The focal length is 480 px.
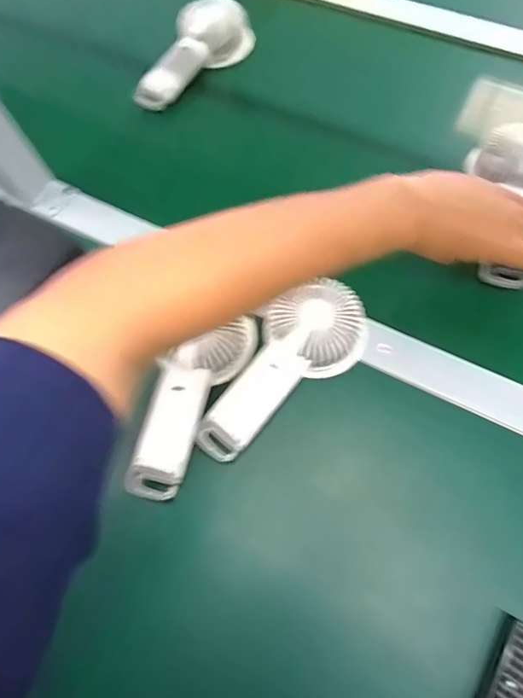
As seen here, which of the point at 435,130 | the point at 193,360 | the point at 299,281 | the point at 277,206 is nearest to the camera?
the point at 277,206

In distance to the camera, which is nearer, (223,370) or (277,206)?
(277,206)

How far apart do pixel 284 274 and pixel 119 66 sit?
75.3 cm

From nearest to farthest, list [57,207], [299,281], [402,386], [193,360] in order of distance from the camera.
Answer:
[299,281], [193,360], [57,207], [402,386]

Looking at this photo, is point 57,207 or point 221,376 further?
point 57,207

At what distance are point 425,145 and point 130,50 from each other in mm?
540

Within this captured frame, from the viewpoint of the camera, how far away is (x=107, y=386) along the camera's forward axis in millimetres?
247

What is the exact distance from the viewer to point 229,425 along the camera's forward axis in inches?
15.57

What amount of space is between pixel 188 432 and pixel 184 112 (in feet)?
1.338

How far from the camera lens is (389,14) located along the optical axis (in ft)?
2.161

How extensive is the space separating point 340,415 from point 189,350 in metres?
0.712

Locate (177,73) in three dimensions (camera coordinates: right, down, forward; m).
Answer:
(-0.100, -0.329, 0.554)

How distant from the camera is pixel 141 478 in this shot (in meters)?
0.390

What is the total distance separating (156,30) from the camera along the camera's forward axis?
787mm

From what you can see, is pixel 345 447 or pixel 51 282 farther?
pixel 345 447

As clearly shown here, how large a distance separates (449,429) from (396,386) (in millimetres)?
141

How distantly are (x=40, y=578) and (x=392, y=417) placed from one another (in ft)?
2.901

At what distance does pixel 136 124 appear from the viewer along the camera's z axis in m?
0.559

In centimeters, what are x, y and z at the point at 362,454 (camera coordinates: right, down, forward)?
(21.6, 22.4, 102.7)

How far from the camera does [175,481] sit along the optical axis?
387 mm

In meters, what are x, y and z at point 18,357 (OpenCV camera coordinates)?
(-0.109, 0.004, 0.220)

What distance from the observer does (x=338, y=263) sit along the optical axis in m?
0.340

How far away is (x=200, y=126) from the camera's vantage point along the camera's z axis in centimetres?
59.7
